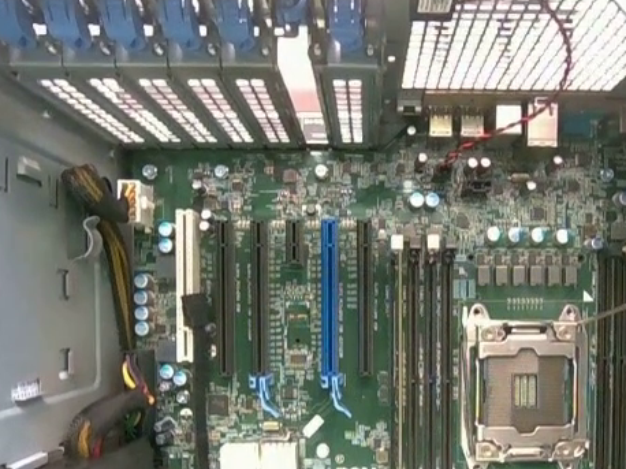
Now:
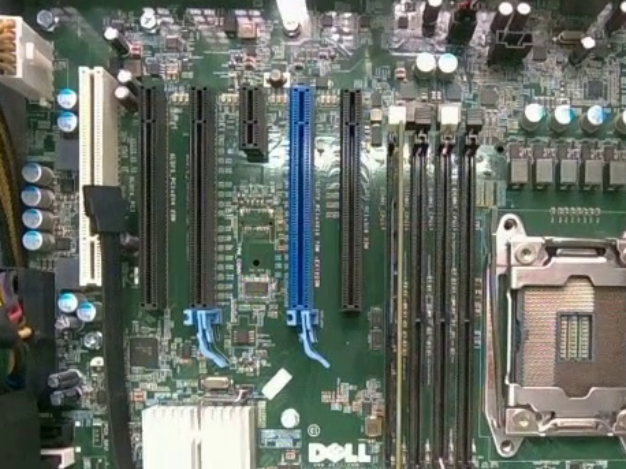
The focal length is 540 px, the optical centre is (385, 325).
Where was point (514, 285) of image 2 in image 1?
[481, 355]
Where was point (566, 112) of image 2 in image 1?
[516, 235]
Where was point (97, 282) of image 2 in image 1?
[189, 359]
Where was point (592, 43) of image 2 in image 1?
[534, 185]
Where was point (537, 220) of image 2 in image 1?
[498, 308]
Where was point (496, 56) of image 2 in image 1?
[467, 193]
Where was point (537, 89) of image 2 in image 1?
[497, 214]
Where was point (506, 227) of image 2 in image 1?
[475, 313]
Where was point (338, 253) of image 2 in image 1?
[356, 333]
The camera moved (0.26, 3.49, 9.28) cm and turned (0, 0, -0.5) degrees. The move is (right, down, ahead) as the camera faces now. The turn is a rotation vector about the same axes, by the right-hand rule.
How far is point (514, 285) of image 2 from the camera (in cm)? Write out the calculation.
In image 1: (481, 355)
Lens distortion: small
With the camera's turn undone = (481, 355) rotated by (0, 0, 0.5) degrees = (481, 356)
Shift in y = 356 − 285 = 71 px
Pixels from centre = 356 − 325 = 31 px
Depth = (focal length × move down − pixels from centre × move ahead) / shift = (540 × 3.49 − 31 × 9.28) / 71 = (1884.6 − 287.68) / 71 = 1596.92 / 71 = 22.5 cm
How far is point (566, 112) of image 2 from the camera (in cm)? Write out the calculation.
In image 1: (516, 235)
Lens distortion: small
With the camera's turn undone = (516, 235) rotated by (0, 0, 0.5) degrees = (517, 236)
Shift in y = 236 − 112 = 124 px
Pixels from centre = 236 − 325 = -89 px
Depth = (focal length × move down − pixels from centre × move ahead) / shift = (540 × 3.49 − (-89) × 9.28) / 124 = (1884.6 − (-825.92)) / 124 = 2710.52 / 124 = 21.9 cm
